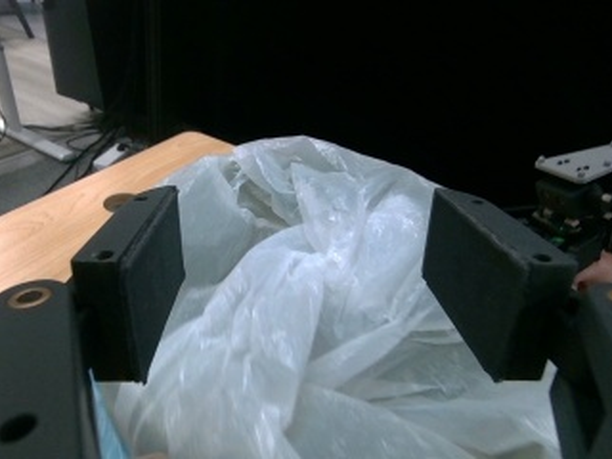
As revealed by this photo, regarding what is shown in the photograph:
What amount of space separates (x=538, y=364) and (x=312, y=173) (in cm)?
16.9

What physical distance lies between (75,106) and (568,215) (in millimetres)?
2385

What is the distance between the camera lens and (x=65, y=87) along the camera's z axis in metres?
1.876

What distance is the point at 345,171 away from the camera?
0.239 metres

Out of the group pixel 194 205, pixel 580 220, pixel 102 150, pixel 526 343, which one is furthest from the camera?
pixel 102 150

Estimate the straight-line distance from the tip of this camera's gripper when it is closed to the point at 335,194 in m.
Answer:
0.118

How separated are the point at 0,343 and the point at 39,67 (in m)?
3.119

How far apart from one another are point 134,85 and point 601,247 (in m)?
1.709

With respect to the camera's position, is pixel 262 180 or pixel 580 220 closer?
pixel 262 180

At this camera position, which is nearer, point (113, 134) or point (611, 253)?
point (611, 253)

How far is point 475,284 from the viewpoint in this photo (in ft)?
0.301

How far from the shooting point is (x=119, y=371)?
7.8cm

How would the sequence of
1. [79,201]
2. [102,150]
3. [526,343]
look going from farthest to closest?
[102,150]
[79,201]
[526,343]

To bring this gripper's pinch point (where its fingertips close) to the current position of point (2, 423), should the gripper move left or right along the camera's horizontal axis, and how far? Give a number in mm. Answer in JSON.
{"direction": "left", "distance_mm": 33}

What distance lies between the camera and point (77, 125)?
197.6cm

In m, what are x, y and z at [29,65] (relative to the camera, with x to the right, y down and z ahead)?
(-1.741, -1.031, 2.492)

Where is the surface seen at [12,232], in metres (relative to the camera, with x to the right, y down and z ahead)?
(-0.332, 0.003, 0.447)

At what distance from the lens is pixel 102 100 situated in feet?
5.565

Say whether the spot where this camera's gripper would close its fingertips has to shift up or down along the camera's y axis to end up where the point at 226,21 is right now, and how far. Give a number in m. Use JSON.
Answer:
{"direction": "up", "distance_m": 0.729}

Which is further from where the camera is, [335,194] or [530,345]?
[335,194]

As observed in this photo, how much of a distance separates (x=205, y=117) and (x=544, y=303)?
5.661 ft

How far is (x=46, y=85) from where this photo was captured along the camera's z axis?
2.306 m

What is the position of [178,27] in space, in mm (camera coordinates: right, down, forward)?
(-458, -726, 1460)

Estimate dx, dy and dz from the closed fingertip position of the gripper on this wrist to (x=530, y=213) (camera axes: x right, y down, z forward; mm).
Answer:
(226, -12, 320)

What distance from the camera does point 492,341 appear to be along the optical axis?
86 mm

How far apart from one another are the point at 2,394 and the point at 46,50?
349.8 cm

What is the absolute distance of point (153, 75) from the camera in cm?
152.5
